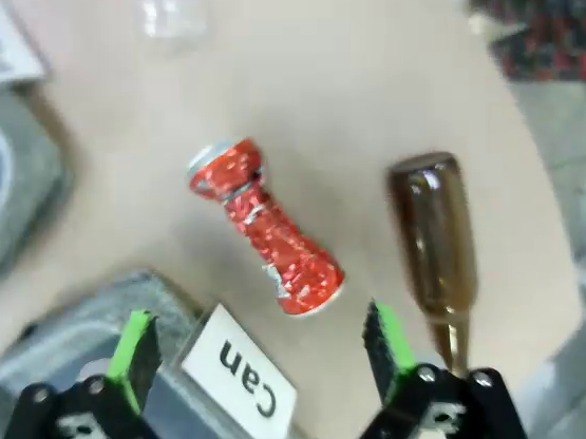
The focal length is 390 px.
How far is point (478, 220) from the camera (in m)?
0.282
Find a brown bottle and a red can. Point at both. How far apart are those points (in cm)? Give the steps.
Brown bottle: at (426, 183), depth ≈ 22.9 cm
Red can: at (226, 172), depth ≈ 22.1 cm
Difference across the image ≈ 12.7 cm
Depth difference = 22.9 − 22.1 = 0.8 cm
Distance = √(difference across the image² + depth difference²) = √(12.7² + 0.8²) = 12.7 cm
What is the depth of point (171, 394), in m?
0.310
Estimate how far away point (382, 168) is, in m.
0.272
